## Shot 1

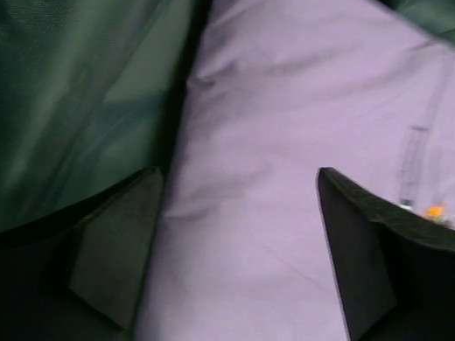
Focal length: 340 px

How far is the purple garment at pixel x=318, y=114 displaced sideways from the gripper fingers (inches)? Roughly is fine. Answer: Right by 2 in.
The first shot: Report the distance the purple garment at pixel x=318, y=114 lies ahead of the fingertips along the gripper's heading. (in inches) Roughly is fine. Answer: 3 in.
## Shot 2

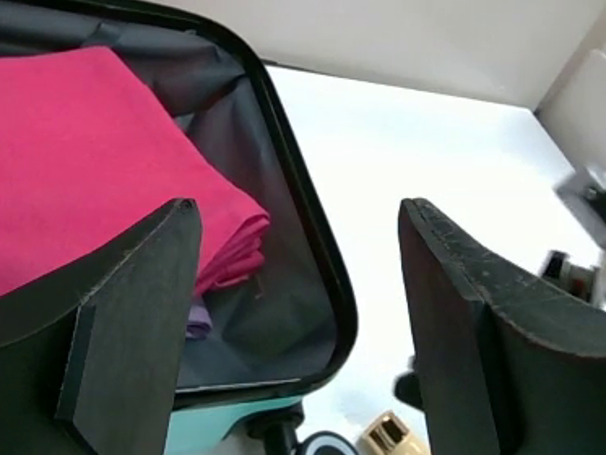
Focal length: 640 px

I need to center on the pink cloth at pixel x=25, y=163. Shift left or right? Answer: Left.
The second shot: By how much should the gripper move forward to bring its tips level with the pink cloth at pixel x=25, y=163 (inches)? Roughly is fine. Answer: 8 in.
